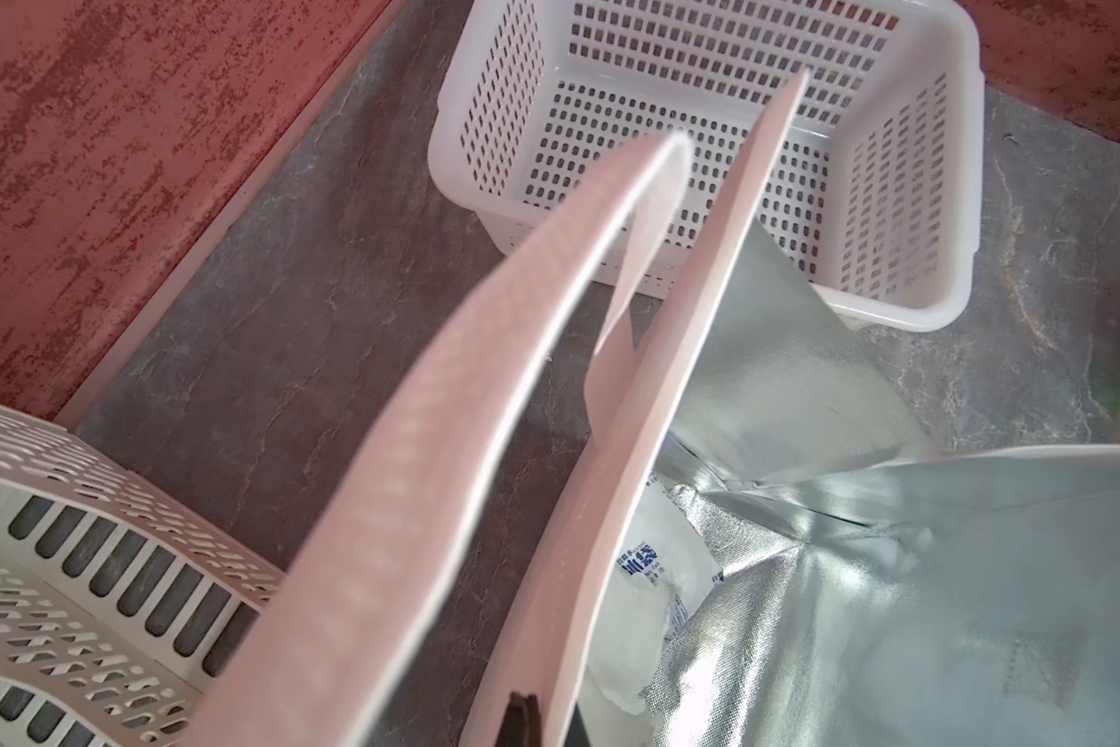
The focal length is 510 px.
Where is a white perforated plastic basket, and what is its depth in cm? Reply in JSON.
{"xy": [579, 65], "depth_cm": 45.8}
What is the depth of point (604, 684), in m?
0.30
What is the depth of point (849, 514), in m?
0.35
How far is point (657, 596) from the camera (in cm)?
31.1
